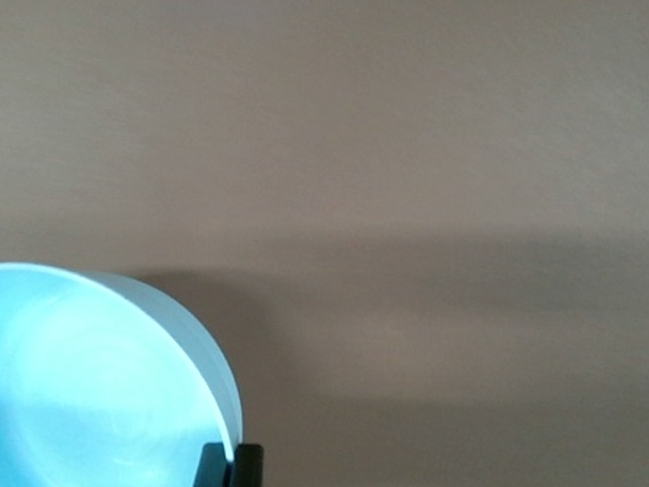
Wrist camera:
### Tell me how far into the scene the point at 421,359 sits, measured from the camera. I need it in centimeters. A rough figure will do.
Maybe 23 cm.

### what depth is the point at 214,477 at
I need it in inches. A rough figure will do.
5 in, roughly.

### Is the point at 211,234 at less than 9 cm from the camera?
no

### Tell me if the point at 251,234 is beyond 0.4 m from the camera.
no

